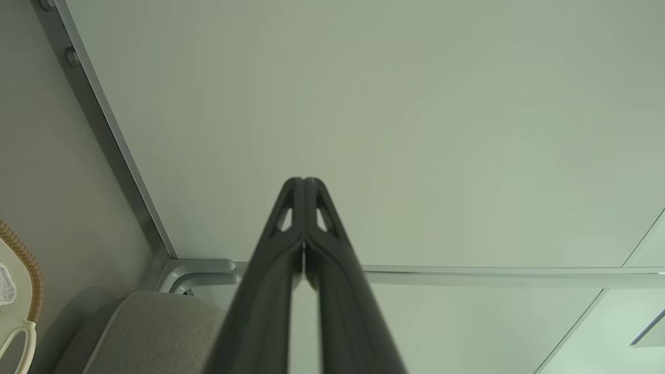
| depth to pixel x=52, y=8 | 52.1 cm |
| pixel x=107, y=217 depth value | 70.9 cm |
| pixel x=256, y=94 range from camera | 58.2 cm |
| more distant of pixel x=86, y=316 / pixel x=58, y=88 | pixel x=86, y=316 |
| line length pixel x=18, y=101 to pixel x=180, y=265 | 55.5 cm |
| Euclidean distance pixel x=58, y=88 to pixel x=52, y=8 | 14.1 cm |
